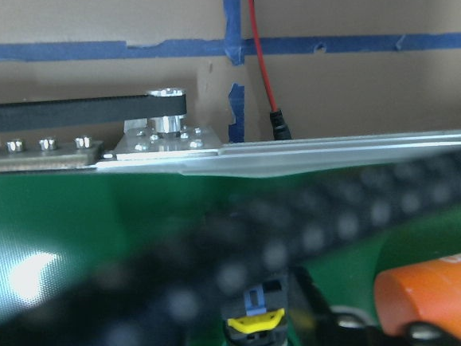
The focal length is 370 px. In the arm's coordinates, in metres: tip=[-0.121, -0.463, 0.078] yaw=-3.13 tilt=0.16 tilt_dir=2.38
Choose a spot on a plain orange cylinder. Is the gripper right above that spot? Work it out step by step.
Plain orange cylinder: at (417, 292)
Going straight down, the gripper lands at: (237, 288)
Offset right in the image ≈ 0.076 m
Offset up in the image ≈ -0.001 m
Image right, in the arm's axes = (cos(yaw), sin(yaw)) = (cos(-3.13), sin(-3.13)) = (-1.000, -0.012)
Image up, in the arm's axes = (-sin(yaw), cos(yaw)) = (0.012, -1.000)
Move = offset right * image right + offset up * image up = 0.076 * (-1.000, -0.012) + (-0.001) * (0.012, -1.000) = (-0.076, 0.000) m
Target = tip + move = (-0.121, -0.463) + (-0.076, 0.000) = (-0.197, -0.463) m
Distance to move = sqrt((-0.076)^2 + 0.000^2) = 0.076 m
Lined up (within 0.02 m)? 0.076 >= 0.02, so no
